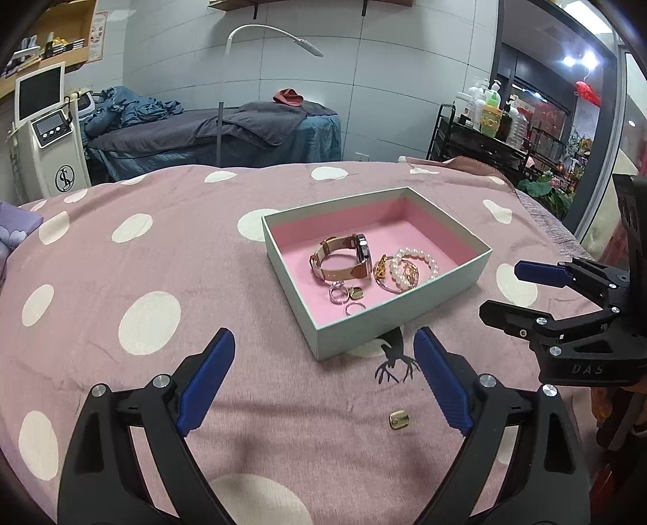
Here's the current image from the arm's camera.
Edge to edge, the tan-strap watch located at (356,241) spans 2.4 in.
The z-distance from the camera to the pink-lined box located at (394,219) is 13.1 in.
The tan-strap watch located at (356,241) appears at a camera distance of 9.9 in.
